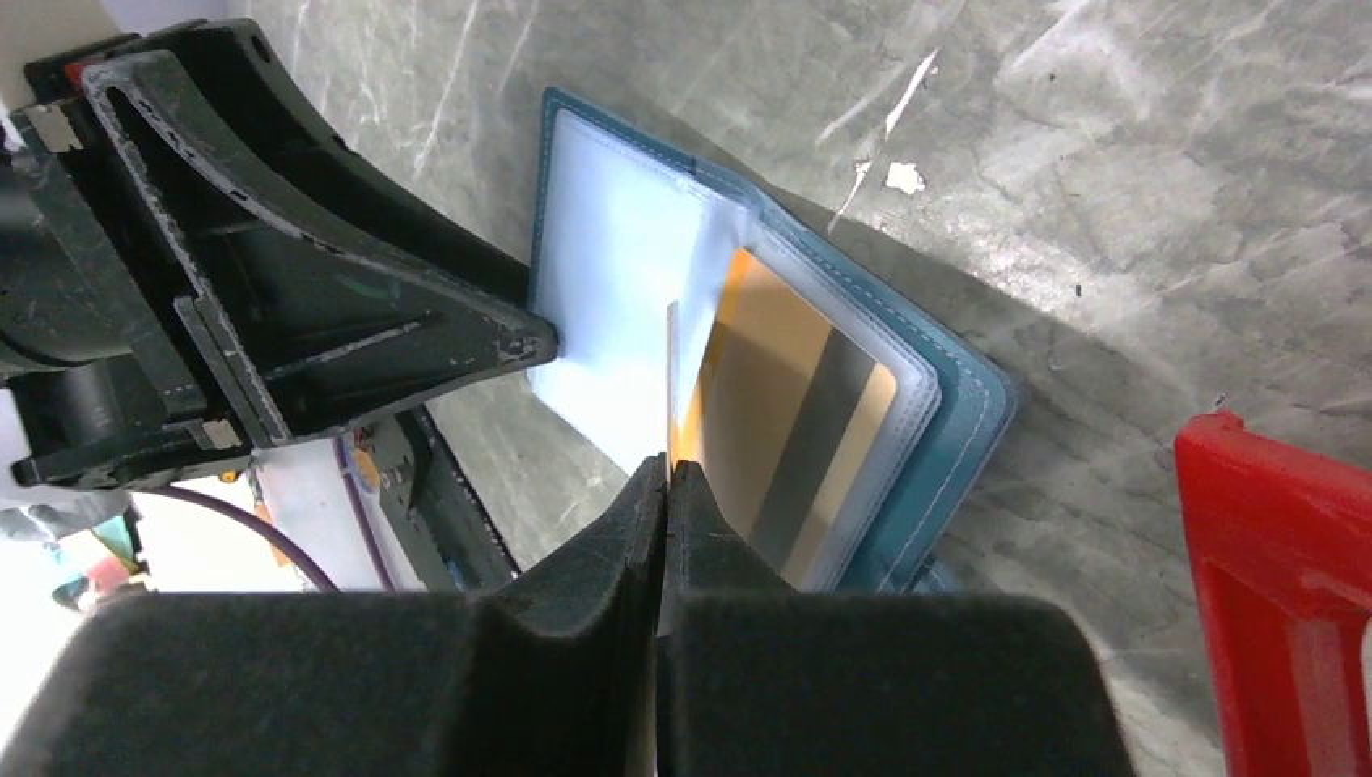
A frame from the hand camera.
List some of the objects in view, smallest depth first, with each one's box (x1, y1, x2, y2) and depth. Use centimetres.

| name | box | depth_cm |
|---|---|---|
| red plastic object | [1175, 413, 1372, 777] | 7.2 |
| blue wallet | [529, 89, 1014, 592] | 14.3 |

